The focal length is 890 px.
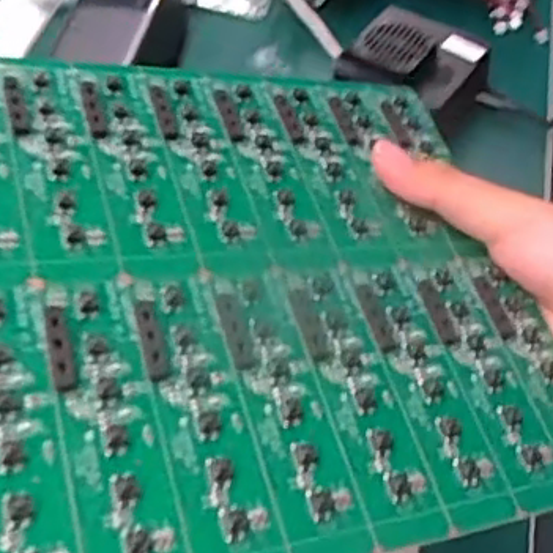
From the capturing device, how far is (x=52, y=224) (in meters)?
0.248

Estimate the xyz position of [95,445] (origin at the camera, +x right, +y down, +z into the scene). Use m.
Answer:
(-0.040, 0.037, 0.216)

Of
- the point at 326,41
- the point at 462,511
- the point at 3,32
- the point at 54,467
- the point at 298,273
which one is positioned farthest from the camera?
the point at 3,32

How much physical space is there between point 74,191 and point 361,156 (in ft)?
0.331

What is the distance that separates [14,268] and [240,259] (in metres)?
0.061

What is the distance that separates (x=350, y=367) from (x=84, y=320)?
7.2cm

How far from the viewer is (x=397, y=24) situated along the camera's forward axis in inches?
20.52

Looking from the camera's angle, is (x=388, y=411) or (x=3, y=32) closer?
(x=388, y=411)

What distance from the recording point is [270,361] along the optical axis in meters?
0.244

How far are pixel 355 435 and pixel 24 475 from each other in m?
0.081

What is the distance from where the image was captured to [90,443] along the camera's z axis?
0.216 metres

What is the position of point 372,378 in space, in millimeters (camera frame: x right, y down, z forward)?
(27, 28, 251)

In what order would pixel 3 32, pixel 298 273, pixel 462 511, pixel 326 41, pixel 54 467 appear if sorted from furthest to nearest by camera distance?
pixel 3 32, pixel 326 41, pixel 298 273, pixel 462 511, pixel 54 467

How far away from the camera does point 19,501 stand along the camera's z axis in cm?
20.3

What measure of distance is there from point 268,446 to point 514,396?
0.262 ft

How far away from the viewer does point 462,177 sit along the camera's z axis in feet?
0.956

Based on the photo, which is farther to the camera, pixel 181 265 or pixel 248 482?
pixel 181 265

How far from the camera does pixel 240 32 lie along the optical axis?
58.2cm

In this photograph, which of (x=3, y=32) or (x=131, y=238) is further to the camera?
(x=3, y=32)

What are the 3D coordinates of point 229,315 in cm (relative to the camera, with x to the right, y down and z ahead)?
(-1.2, 1.0, 24.8)

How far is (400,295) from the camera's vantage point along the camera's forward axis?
274mm

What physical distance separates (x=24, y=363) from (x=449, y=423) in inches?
4.40

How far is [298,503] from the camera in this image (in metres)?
0.222
